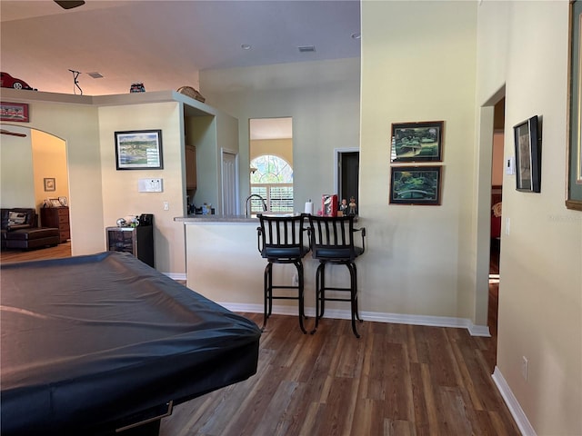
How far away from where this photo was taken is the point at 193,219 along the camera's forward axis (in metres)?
3.88

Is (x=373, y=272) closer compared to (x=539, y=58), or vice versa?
(x=539, y=58)

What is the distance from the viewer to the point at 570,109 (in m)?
1.44

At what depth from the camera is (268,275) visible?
375 cm

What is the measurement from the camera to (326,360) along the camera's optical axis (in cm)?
281

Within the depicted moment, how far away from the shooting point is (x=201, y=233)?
398 cm

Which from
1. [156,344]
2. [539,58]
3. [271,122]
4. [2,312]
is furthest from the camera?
[271,122]

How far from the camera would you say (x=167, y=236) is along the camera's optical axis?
5324mm

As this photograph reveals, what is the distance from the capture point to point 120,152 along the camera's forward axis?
5.27 meters

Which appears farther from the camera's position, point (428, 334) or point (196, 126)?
point (196, 126)

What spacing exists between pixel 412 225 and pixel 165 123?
3.63 metres

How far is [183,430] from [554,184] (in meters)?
2.26

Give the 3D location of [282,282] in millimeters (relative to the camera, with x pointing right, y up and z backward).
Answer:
(-92, -694, -3836)

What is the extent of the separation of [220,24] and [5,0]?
2499 millimetres

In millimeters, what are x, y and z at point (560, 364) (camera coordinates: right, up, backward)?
(1164, -634, -1553)

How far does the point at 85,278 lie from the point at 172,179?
3.29 meters

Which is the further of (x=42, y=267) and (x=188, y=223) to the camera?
(x=188, y=223)

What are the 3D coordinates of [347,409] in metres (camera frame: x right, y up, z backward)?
(0.34, -1.16, -2.18)

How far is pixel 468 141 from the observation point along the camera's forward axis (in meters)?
3.29

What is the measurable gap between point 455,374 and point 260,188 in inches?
384

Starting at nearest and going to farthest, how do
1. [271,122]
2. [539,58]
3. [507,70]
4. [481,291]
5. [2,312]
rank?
[2,312]
[539,58]
[507,70]
[481,291]
[271,122]

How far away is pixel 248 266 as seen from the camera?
3.88 meters

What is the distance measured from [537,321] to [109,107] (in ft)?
18.4
